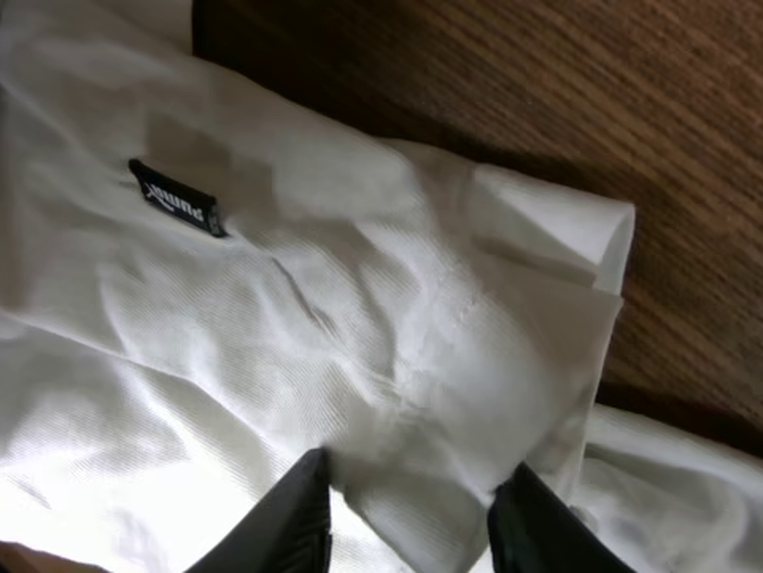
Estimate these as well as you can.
Operator: need the TCP aimed at the white cloth at column 150, row 355, camera frame up or down?
Robot: Camera frame says up.
Operator: Need the left-right offset of the small black tag wrt the fingertips. [cm]
Robot: 4.2cm to the left, roughly.
Operator: Please report the distance between the lens and the white cloth at column 150, row 355. [cm]
Robot: About 10.7cm from the camera.
Operator: Let me know the depth of the small black tag. [cm]
Robot: Somewhere near 9.1cm.
Operator: In which lateral direction, left or right, does the white cloth at column 150, row 355 sit relative to the gripper?
Robot: Left, I think.
Operator: From the gripper's perspective, how far above or below its aim is the small black tag in cm?
Robot: Move 4.7cm up.
